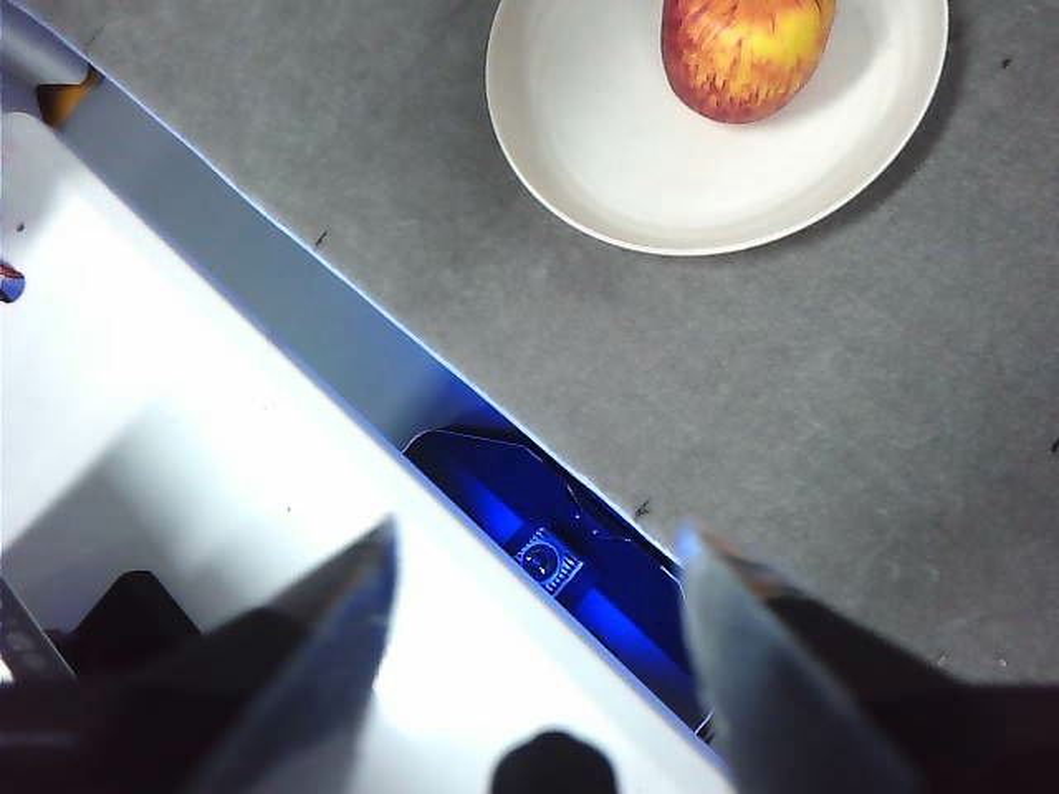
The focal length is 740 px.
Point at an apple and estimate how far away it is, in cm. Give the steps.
Position in the image: (737, 57)
Opposite edges: (664, 61), (819, 61)
Size in the image = 819 − 664 = 155 px
True size ≈ 6.3 cm
Distance from the camera = focal length × true size / size in the image = 740 × 6.3 / 155 = 30.1 cm
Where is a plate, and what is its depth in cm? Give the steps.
Position in the image: (652, 177)
Opposite edges: (493, 127), (915, 127)
Size in the image = 915 − 493 = 422 px
True size ≈ 18.7 cm
Distance from the camera = focal length × true size / size in the image = 740 × 18.7 / 422 = 32.8 cm
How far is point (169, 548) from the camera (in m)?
0.403
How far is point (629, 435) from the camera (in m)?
0.340
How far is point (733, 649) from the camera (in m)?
0.106
